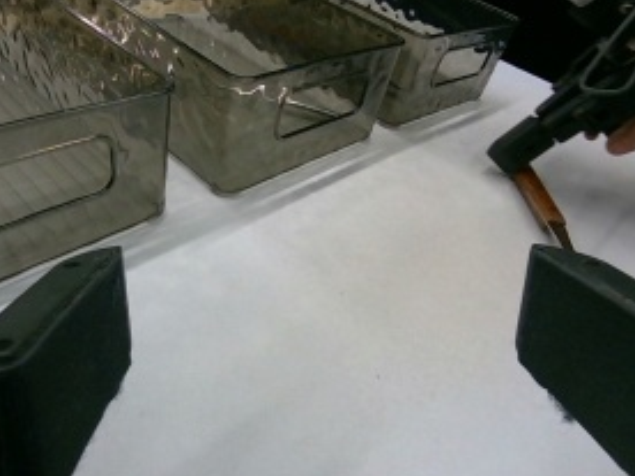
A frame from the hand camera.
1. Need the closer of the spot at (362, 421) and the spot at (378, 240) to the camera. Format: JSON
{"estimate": "spot at (362, 421)"}
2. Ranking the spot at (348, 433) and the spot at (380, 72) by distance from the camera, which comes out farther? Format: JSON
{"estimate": "spot at (380, 72)"}
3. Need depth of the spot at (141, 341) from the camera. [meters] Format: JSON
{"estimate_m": 0.209}
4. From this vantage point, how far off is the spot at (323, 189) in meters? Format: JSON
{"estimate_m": 0.325}
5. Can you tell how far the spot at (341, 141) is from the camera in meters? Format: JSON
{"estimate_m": 0.356}
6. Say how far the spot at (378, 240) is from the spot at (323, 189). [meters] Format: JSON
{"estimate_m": 0.053}
